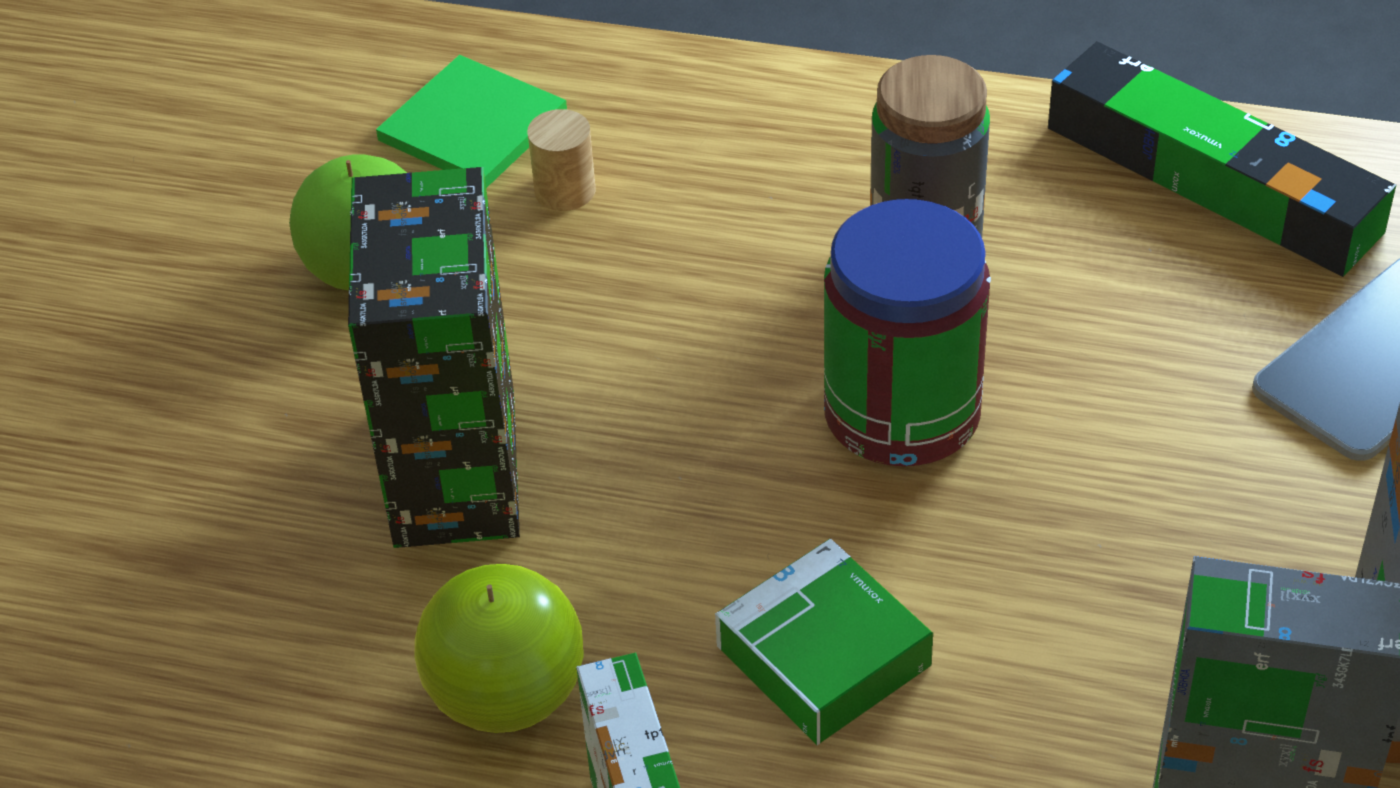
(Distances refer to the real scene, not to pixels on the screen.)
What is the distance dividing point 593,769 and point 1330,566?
0.384 metres

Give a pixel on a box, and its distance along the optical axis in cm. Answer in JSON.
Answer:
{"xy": [824, 640], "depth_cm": 115.9}

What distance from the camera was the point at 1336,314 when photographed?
1318mm

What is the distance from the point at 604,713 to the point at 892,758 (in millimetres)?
160

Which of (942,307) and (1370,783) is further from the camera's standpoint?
(942,307)

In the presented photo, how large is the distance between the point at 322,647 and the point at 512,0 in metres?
1.884

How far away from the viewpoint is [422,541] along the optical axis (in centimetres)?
124.0

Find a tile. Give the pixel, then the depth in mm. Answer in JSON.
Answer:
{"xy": [468, 119], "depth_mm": 1451}

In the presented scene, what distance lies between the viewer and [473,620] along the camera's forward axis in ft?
3.674

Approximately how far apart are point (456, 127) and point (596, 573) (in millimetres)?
343

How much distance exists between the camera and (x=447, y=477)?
120.5 cm

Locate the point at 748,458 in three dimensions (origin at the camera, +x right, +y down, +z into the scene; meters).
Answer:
(0.025, 0.034, 1.275)

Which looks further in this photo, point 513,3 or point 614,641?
point 513,3

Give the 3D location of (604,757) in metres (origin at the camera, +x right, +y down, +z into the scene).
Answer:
(-0.041, 0.155, 1.045)

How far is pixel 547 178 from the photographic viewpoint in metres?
1.391

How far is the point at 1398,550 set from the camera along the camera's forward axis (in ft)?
3.438

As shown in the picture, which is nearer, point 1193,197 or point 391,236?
point 391,236

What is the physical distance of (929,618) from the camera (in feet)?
3.938

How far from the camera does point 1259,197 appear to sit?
53.32 inches
